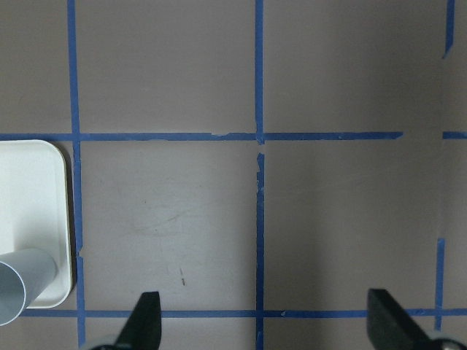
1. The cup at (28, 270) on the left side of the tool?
yes
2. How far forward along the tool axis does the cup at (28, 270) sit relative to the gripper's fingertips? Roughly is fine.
22 cm.
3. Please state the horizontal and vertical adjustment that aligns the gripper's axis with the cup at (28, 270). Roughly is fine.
25 cm left, 8 cm down.
